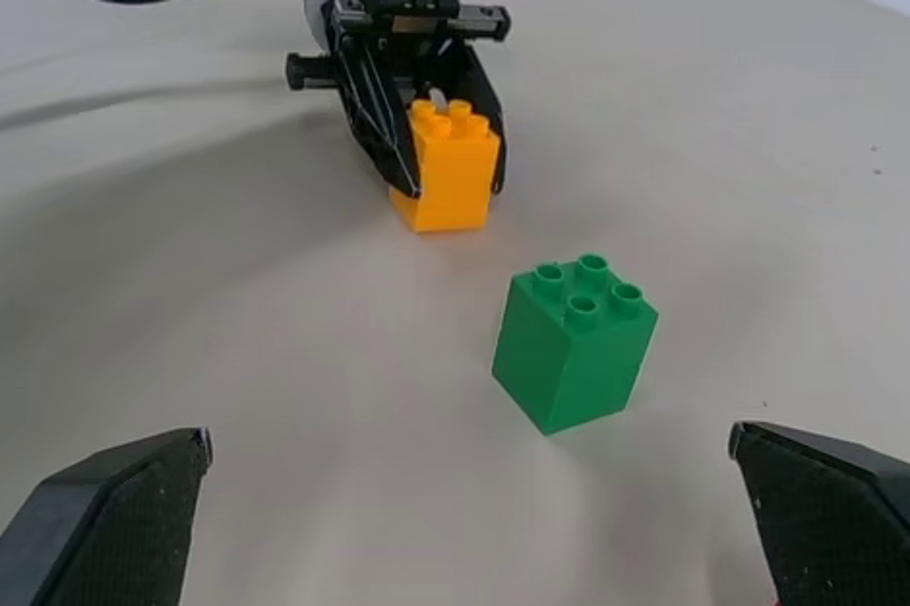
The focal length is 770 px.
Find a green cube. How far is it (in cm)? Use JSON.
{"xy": [577, 324], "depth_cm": 20.7}
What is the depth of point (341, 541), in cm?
19.6
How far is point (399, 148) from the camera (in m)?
0.29
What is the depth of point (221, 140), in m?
0.34
